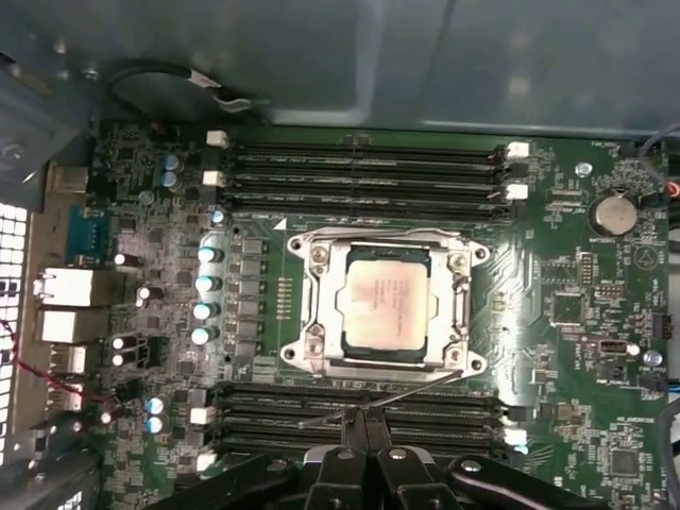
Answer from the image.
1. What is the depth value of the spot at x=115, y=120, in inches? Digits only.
8.9
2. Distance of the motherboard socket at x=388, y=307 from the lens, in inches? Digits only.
8.1
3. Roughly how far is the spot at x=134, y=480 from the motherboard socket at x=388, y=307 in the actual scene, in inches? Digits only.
6.2
